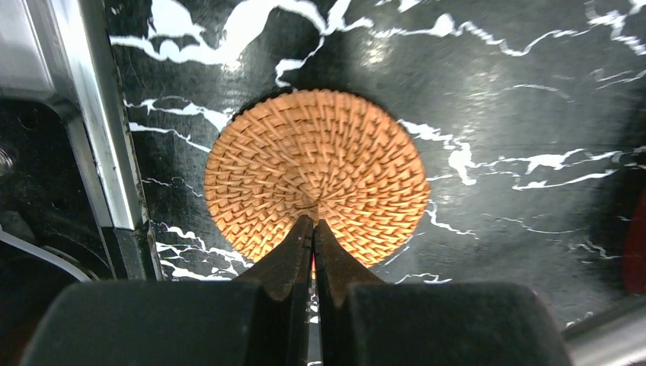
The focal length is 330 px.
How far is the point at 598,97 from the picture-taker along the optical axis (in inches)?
5.16

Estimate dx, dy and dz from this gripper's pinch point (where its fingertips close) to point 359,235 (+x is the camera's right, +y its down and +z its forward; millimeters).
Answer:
(22, 6, 7)

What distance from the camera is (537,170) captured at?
148mm

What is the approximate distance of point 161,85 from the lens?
127 mm

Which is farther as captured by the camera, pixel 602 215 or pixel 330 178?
pixel 602 215

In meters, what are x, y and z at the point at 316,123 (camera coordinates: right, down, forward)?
(0.000, -0.024, 0.129)

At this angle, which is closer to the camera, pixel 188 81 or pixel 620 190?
pixel 188 81

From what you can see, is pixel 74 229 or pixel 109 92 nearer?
pixel 109 92

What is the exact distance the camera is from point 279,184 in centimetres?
14.3

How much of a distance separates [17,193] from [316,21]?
16.0cm

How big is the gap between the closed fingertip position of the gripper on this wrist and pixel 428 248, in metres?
0.066

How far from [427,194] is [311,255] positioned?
61 mm

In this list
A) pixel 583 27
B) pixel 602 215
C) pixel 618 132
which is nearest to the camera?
pixel 583 27

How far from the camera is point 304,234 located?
4.77 inches

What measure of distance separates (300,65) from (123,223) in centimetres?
12.2

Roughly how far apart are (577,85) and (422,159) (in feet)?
0.215

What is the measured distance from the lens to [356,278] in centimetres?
8.1

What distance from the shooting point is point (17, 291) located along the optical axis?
0.458ft

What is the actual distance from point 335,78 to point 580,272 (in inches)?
6.92

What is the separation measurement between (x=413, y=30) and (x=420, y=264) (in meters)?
0.118

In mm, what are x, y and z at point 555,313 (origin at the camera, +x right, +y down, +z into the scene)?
(147, 79, 201)

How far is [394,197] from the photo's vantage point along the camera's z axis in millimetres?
146

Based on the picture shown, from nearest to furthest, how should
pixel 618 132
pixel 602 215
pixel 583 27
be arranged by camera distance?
pixel 583 27
pixel 618 132
pixel 602 215

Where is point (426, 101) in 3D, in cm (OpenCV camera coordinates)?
(4.4, -3.4, 13.1)

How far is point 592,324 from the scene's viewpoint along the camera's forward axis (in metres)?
0.149

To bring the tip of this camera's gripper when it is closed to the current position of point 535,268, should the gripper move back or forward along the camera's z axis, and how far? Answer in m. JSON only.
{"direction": "forward", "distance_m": 0.031}

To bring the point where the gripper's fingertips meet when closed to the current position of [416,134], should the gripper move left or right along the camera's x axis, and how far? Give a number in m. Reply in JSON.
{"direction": "right", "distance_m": 0.044}
